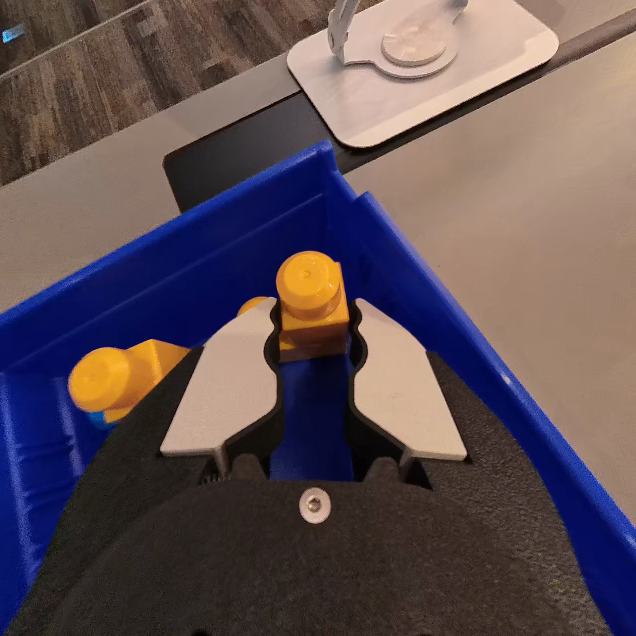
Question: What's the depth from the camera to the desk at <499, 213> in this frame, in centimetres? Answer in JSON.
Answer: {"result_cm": 21.4}

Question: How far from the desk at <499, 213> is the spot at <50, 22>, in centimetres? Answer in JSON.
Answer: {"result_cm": 307.7}

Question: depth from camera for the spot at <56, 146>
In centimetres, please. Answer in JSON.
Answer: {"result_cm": 140.4}

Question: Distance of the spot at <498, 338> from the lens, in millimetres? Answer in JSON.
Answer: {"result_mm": 189}

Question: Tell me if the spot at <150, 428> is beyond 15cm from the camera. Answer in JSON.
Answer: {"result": false}

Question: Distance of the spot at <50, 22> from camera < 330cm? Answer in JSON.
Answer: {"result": true}

